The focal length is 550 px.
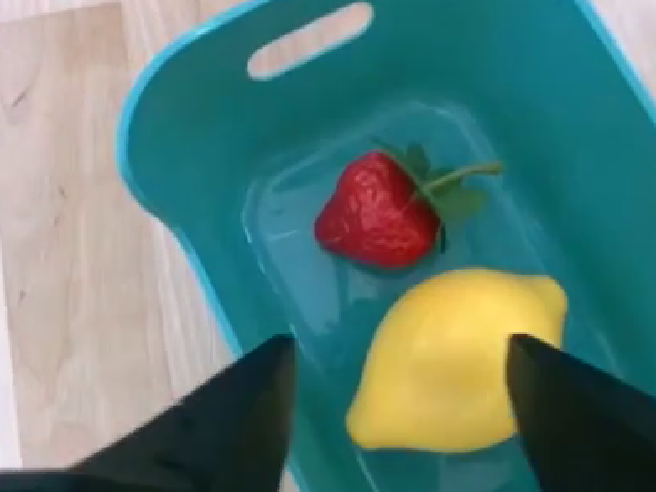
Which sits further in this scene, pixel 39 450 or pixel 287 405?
pixel 39 450

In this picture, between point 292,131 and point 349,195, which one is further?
point 292,131

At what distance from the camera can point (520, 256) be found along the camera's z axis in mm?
158

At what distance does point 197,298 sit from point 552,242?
107mm

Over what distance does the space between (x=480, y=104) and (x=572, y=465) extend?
0.355 feet

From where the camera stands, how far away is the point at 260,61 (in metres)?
0.179

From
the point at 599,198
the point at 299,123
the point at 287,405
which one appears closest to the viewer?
the point at 287,405

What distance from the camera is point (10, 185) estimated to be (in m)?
0.178

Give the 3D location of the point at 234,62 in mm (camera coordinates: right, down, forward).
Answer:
(-21, -41, 126)

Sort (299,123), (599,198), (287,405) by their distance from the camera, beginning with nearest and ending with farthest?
(287,405), (599,198), (299,123)

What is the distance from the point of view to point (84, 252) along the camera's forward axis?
0.172 meters

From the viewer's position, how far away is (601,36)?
0.356 feet

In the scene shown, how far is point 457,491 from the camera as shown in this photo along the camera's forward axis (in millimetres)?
147

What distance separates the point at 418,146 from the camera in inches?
6.07

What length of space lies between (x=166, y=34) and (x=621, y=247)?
6.04 inches

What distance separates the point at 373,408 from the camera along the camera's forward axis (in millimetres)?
112

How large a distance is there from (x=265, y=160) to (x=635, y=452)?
0.124m

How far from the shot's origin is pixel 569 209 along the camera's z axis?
14.2cm

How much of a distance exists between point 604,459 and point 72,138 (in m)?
0.174

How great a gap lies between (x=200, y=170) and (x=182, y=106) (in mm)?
20

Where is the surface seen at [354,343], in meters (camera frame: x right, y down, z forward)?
(0.008, 0.028, 0.157)

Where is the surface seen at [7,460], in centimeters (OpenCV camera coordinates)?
(-9.4, 6.4, 16.2)

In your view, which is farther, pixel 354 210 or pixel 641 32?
pixel 641 32
